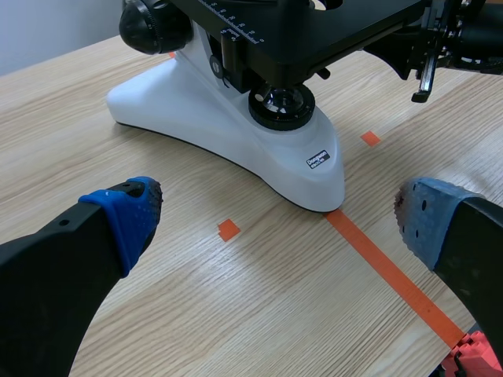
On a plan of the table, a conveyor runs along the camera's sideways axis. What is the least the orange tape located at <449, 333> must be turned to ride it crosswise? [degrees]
Around 38°
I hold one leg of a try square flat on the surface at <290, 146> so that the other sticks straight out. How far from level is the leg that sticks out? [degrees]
Around 62°
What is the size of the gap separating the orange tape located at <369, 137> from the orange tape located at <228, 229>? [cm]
Around 19.7 cm
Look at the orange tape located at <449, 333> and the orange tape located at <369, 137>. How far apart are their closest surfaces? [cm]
Around 10.9 cm
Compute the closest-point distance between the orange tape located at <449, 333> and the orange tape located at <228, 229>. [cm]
Around 9.2 cm
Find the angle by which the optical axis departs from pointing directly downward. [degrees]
Around 33°
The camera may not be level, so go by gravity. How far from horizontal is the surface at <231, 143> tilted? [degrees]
Around 81°
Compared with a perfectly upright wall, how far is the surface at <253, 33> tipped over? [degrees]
Around 86°
